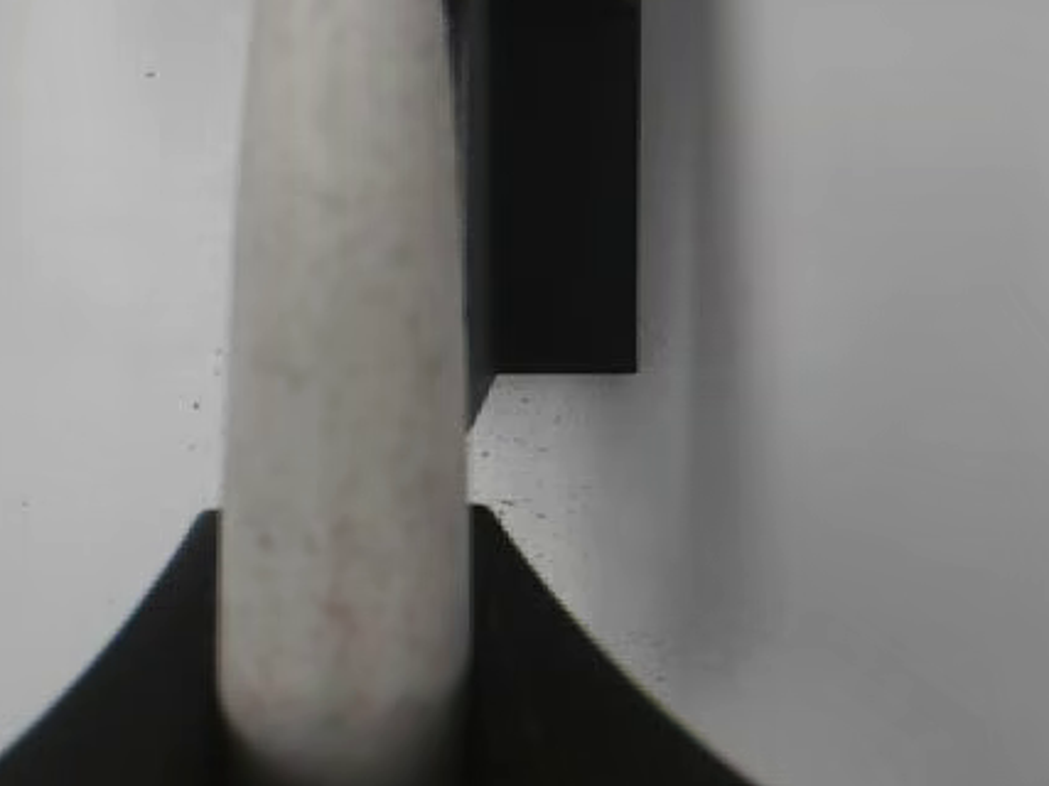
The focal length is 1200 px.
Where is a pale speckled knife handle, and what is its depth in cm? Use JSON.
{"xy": [342, 548], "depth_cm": 8.4}
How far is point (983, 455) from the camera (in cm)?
25.3
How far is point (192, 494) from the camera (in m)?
0.278
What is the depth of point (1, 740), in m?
0.287
